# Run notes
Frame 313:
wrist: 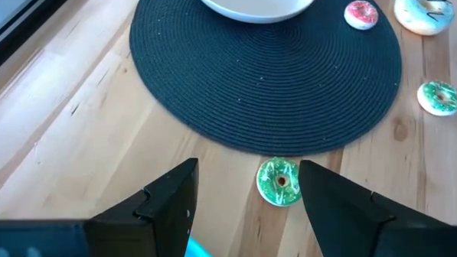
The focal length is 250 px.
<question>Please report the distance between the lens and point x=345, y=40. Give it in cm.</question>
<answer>35.7</answer>
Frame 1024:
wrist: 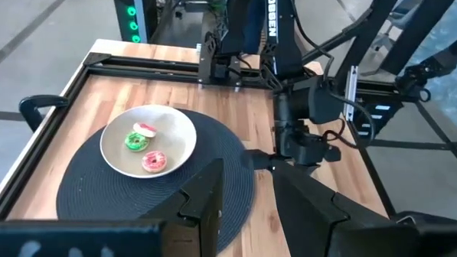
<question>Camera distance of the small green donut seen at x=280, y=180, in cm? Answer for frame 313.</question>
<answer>24.8</answer>
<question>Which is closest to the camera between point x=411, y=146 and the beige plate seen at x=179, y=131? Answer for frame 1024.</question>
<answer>beige plate seen at x=179, y=131</answer>
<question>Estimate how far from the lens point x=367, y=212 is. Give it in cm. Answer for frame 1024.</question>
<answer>6.3</answer>
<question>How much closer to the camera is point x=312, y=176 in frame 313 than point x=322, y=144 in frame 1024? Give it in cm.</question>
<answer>33.7</answer>
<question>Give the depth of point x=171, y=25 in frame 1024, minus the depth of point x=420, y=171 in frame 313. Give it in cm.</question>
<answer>218.5</answer>
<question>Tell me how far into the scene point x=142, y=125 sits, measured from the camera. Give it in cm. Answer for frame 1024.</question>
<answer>55.5</answer>
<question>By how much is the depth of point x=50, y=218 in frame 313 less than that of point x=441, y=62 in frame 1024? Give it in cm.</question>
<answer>45.0</answer>
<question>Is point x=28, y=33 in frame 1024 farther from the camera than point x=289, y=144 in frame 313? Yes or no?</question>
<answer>Yes</answer>
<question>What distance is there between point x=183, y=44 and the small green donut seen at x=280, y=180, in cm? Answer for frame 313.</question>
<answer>20.9</answer>
